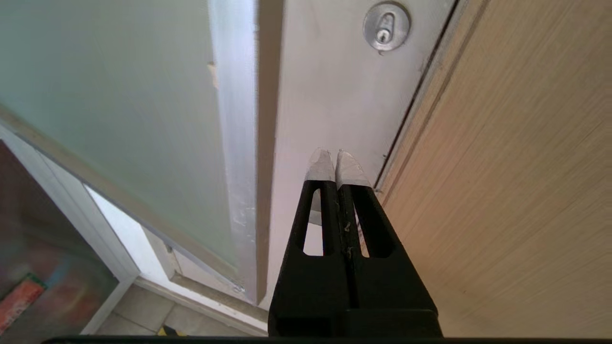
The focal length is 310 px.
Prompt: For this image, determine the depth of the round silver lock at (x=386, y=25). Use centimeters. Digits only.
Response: 33.6

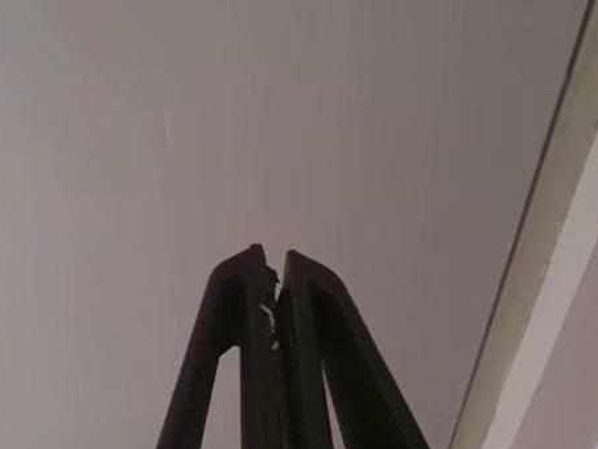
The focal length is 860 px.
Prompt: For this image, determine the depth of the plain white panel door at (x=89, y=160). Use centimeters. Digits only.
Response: 53.8

